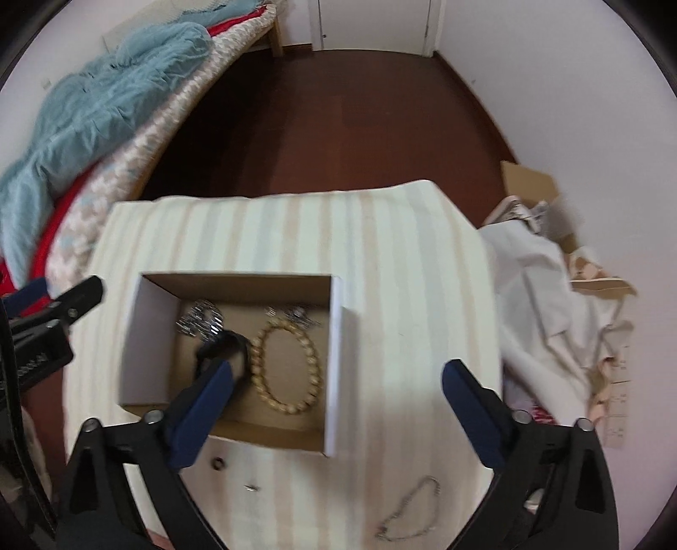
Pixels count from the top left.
Please compare pixel (436, 295) and pixel (546, 300) and say which is nearer to the camera.
Answer:
pixel (436, 295)
what depth is pixel (407, 413) at
In cm, please. A rough figure will do.
Answer:
21 centimeters
Depth of pixel (184, 139) from the viewer? In cm, please. A rough figure will do.
Answer:
100 centimeters
How far apart are pixel (442, 111) and pixel (184, 139) in real space, point to point? In cm, please. A rough figure will do.
Answer:
133 centimeters
